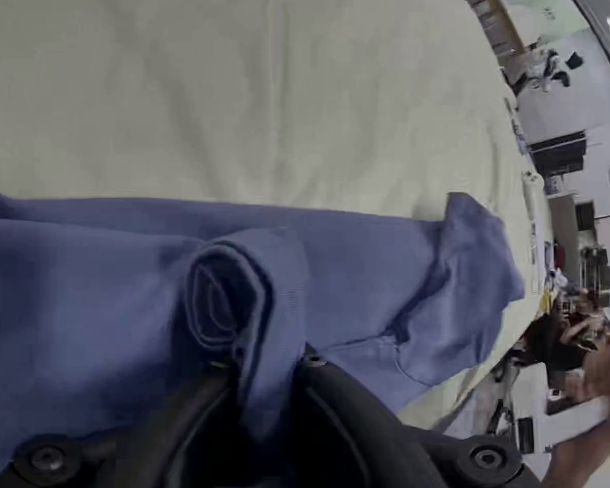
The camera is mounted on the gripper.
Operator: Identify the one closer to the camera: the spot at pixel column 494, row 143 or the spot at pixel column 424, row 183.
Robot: spot at pixel column 424, row 183
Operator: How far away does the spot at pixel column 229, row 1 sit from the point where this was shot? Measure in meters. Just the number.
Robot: 0.117
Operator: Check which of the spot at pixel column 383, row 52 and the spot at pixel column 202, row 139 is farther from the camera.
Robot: spot at pixel column 383, row 52
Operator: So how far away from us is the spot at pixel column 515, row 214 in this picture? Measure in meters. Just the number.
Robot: 0.466
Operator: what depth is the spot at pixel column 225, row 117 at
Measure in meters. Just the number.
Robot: 0.115
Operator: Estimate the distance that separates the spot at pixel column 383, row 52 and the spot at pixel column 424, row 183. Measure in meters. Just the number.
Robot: 0.119
